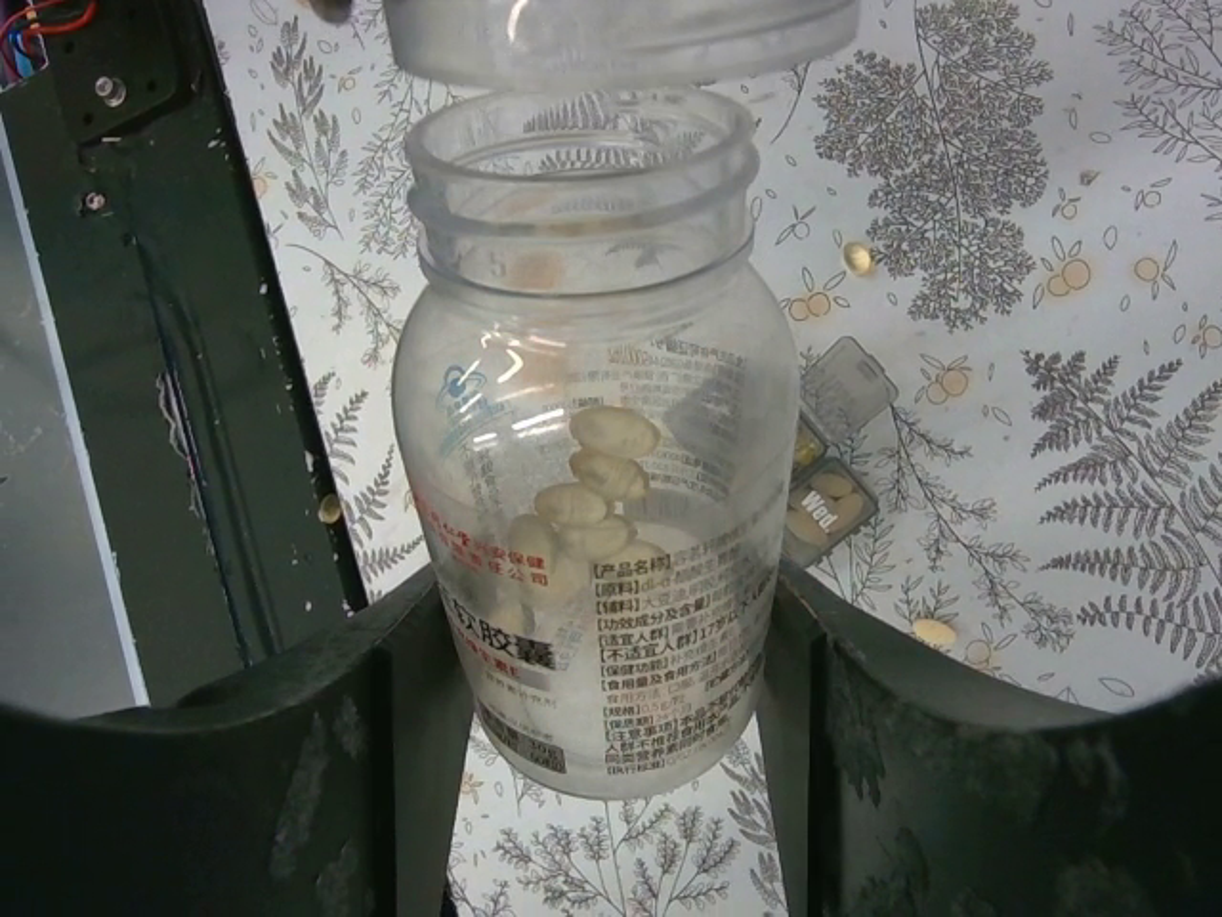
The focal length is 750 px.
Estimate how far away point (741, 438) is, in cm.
8.9
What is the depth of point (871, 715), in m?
0.074
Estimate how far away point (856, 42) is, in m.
0.303
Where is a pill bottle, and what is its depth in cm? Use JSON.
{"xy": [596, 383], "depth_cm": 8.1}
